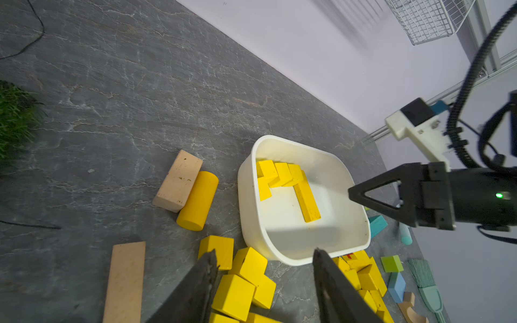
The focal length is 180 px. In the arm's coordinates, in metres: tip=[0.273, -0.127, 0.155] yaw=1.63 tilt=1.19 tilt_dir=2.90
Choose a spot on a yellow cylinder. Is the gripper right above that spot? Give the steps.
Yellow cylinder: pixel (192, 214)
Going straight down, the gripper lands at: (179, 280)
Gap right in the image ≈ -0.009 m, ignoring height (the point only appears right of the landing spot because of the viewpoint)
Gap up in the image ≈ 0.055 m
Image right, in the arm's axes = (cos(yaw), sin(yaw)) = (cos(1.63), sin(1.63)) = (-0.059, 0.998)
Image up, in the arm's axes = (-sin(yaw), cos(yaw)) = (-0.998, -0.059)
Move = gap right * image right + gap up * image up = -0.009 * (-0.059, 0.998) + 0.055 * (-0.998, -0.059) = (-0.054, -0.012) m
New position = tip + move = (0.273, -0.127) + (-0.054, -0.012) = (0.219, -0.139) m
Distance to move = sqrt((-0.054)^2 + (-0.012)^2) = 0.055 m
Lined up (within 0.02 m)? 0.055 >= 0.02, so no
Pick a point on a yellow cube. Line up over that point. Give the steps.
Yellow cube: pixel (250, 263)
Going straight down, the gripper lands at: (179, 280)
Gap right in the image ≈ 0.066 m
Gap up in the image ≈ 0.016 m
Image right, in the arm's axes = (cos(yaw), sin(yaw)) = (cos(1.63), sin(1.63)) = (-0.059, 0.998)
Image up, in the arm's axes = (-sin(yaw), cos(yaw)) = (-0.998, -0.059)
Move = gap right * image right + gap up * image up = 0.066 * (-0.059, 0.998) + 0.016 * (-0.998, -0.059) = (-0.020, 0.065) m
New position = tip + move = (0.273, -0.127) + (-0.020, 0.065) = (0.253, -0.062) m
Distance to move = sqrt((-0.020)^2 + 0.065^2) = 0.068 m
Lined up before the move (within 0.02 m)? 0.068 >= 0.02, so no
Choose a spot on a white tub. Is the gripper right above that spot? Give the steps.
White tub: pixel (286, 239)
Going straight down, the gripper lands at: (179, 280)
Gap right in the image ≈ 0.150 m
Gap up in the image ≈ 0.057 m
Image right, in the arm's axes = (cos(yaw), sin(yaw)) = (cos(1.63), sin(1.63)) = (-0.059, 0.998)
Image up, in the arm's axes = (-sin(yaw), cos(yaw)) = (-0.998, -0.059)
Move = gap right * image right + gap up * image up = 0.150 * (-0.059, 0.998) + 0.057 * (-0.998, -0.059) = (-0.066, 0.146) m
New position = tip + move = (0.273, -0.127) + (-0.066, 0.146) = (0.207, 0.019) m
Distance to move = sqrt((-0.066)^2 + 0.146^2) = 0.160 m
Lined up (within 0.02 m)? 0.160 >= 0.02, so no
